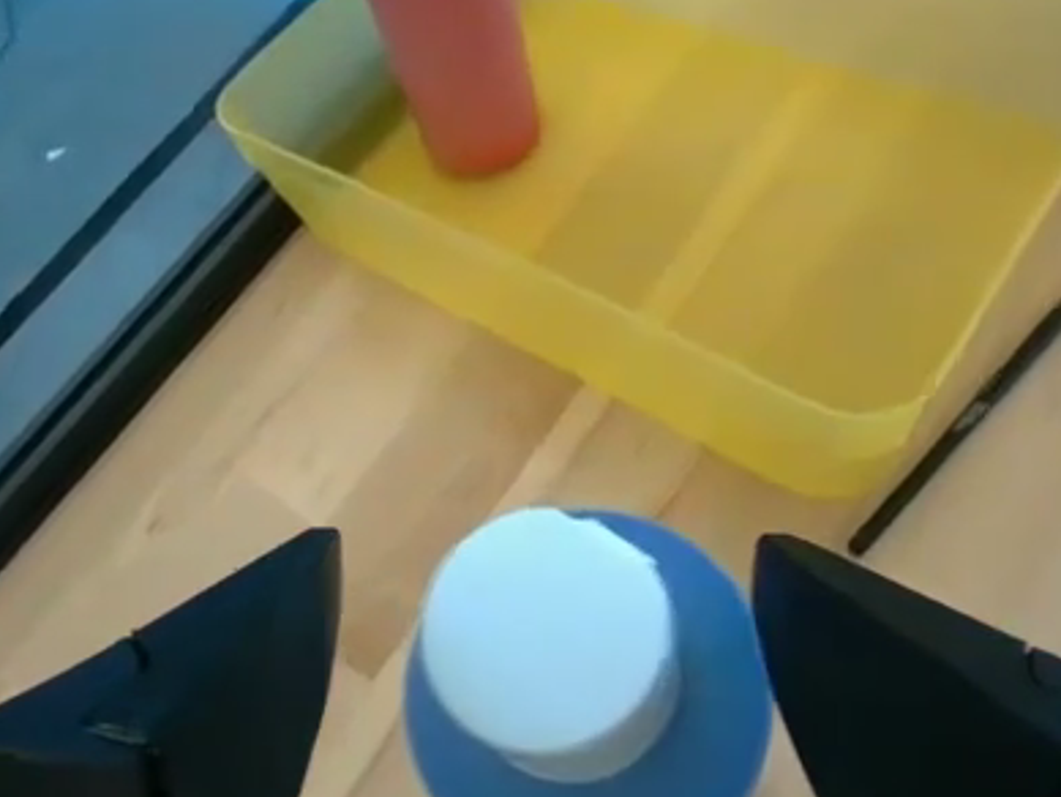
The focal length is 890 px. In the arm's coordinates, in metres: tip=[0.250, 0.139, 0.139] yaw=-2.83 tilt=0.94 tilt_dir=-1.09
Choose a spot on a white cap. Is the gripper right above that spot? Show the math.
White cap: pixel (549, 661)
Going straight down, the gripper lands at: (545, 569)
Offset right in the image ≈ 0.001 m
Offset up in the image ≈ -0.015 m
Image right, in the arm's axes = (cos(yaw), sin(yaw)) = (cos(-2.83), sin(-2.83)) = (-0.952, -0.307)
Image up, in the arm's axes = (-sin(yaw), cos(yaw)) = (0.307, -0.952)
Move = offset right × image right + offset up × image up = 0.001 × (-0.952, -0.307) + (-0.015) × (0.307, -0.952) = (-0.006, 0.014) m
New position = tip + move = (0.250, 0.139) + (-0.006, 0.014) = (0.244, 0.153) m
Distance to move = √((-0.006)² + 0.014²) = 0.015 m
Lined up (within 0.02 m)? 0.015 < 0.02, so yes
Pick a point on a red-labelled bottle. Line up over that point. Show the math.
Red-labelled bottle: pixel (484, 53)
Going straight down, the gripper lands at: (545, 569)
Offset right in the image ≈ -0.024 m
Offset up in the image ≈ 0.232 m
Image right, in the arm's axes = (cos(yaw), sin(yaw)) = (cos(-2.83), sin(-2.83)) = (-0.952, -0.307)
Image up, in the arm's axes = (-sin(yaw), cos(yaw)) = (0.307, -0.952)
Move = offset right × image right + offset up × image up = -0.024 × (-0.952, -0.307) + 0.232 × (0.307, -0.952) = (0.094, -0.213) m
New position = tip + move = (0.250, 0.139) + (0.094, -0.213) = (0.344, -0.074) m
Distance to move = √(0.094² + (-0.213)²) = 0.233 m
Lined up already (within 0.02 m)? 0.233 ≥ 0.02, so no
